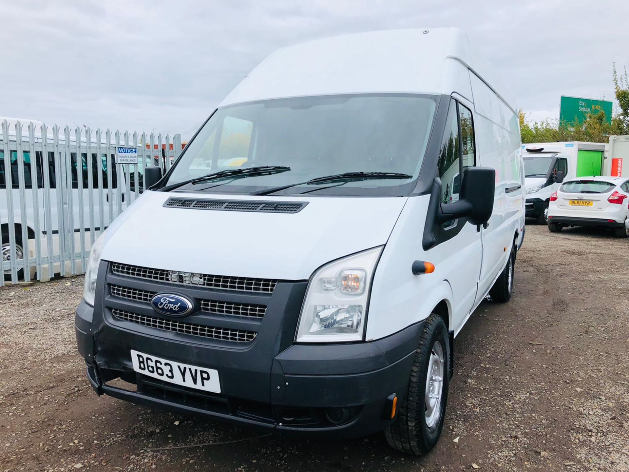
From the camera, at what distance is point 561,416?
3480mm

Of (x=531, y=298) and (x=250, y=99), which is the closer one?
(x=250, y=99)

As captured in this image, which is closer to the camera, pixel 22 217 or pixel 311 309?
pixel 311 309

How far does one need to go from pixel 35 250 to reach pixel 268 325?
5.98 m

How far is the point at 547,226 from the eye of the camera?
15766 millimetres

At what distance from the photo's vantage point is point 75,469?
2828 mm

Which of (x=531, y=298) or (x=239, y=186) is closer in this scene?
(x=239, y=186)

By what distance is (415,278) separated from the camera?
2.70m

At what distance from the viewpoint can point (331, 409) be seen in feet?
7.96

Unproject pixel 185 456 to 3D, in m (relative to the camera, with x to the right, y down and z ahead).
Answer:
(-0.74, 1.28, 2.97)

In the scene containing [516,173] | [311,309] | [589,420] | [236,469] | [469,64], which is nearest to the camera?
[311,309]

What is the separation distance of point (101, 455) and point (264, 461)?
0.95 meters

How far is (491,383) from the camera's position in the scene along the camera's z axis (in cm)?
401

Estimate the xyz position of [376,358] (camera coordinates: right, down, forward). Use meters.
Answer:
(0.29, 0.56, 2.37)

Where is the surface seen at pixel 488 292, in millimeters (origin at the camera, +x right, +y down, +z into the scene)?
(1939, 624, 5703)

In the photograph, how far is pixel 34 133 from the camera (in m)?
6.91

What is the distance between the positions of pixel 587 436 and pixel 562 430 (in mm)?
143

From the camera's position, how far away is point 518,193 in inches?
259

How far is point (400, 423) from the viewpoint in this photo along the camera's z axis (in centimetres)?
271

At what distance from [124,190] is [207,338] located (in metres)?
6.55

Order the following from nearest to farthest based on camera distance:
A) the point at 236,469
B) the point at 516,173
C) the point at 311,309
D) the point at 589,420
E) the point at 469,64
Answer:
the point at 311,309, the point at 236,469, the point at 589,420, the point at 469,64, the point at 516,173

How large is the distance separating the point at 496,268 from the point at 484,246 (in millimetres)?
1053

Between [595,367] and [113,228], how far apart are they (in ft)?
13.1
